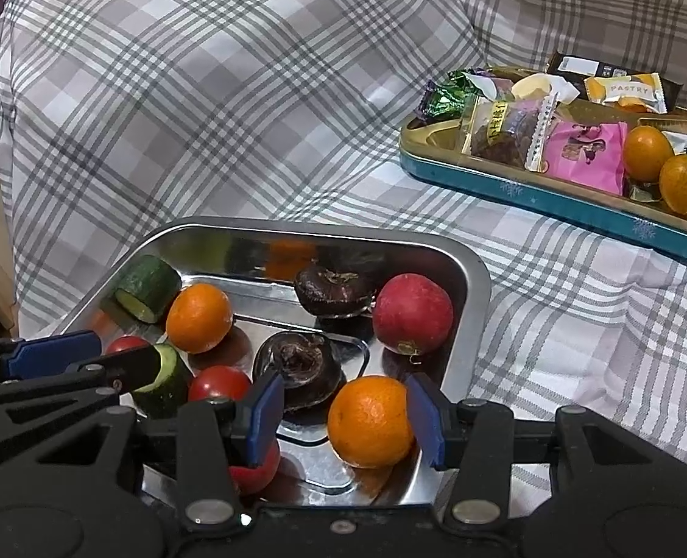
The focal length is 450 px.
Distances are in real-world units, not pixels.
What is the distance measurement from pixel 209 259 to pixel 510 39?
0.387 metres

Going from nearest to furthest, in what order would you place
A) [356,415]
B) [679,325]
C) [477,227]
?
1. [356,415]
2. [679,325]
3. [477,227]

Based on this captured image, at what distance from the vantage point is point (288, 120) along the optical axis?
0.372 meters

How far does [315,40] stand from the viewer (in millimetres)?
369

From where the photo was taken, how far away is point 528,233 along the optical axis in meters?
0.283

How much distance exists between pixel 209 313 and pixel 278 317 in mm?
44

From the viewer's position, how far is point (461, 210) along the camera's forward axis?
320 mm

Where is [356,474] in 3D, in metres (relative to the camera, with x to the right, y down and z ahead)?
(0.006, 0.089, 0.192)

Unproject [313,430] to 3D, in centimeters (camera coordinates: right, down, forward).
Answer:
(-1.4, 7.4, 21.4)

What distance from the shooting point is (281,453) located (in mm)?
206

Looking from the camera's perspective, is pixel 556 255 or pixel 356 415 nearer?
pixel 356 415

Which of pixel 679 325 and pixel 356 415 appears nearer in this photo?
pixel 356 415

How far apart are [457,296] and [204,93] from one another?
10.15 inches

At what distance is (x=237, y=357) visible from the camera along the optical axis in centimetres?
26.0

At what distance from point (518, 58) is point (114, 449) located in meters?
0.505

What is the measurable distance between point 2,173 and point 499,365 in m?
0.468

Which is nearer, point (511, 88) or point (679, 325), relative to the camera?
point (679, 325)

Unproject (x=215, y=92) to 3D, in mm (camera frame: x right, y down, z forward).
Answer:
(-106, -153, 340)

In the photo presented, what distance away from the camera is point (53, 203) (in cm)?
30.5

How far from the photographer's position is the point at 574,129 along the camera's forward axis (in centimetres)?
28.6

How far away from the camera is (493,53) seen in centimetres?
44.1

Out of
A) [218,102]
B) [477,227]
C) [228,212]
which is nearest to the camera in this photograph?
[477,227]

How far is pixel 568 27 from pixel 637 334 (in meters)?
0.352
